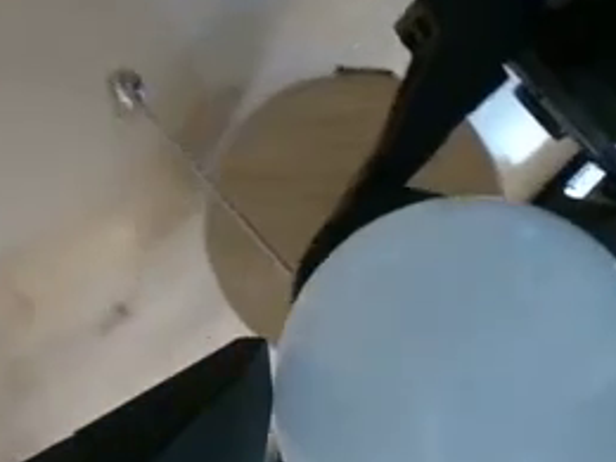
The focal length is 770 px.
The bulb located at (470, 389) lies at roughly 100mm from the camera.
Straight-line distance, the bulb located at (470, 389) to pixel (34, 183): 264mm.
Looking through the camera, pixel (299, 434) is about 108mm away.
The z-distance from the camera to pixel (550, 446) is 98mm.
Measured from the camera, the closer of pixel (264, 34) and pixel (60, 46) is pixel (60, 46).
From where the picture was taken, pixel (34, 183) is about 326mm away.
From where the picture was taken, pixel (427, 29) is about 193mm away.
